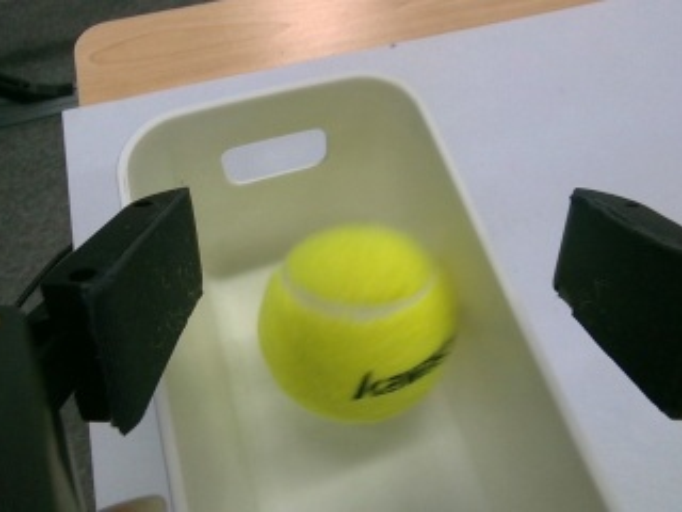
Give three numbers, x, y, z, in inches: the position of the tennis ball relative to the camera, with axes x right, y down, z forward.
[0.1, 0.7, 5.9]
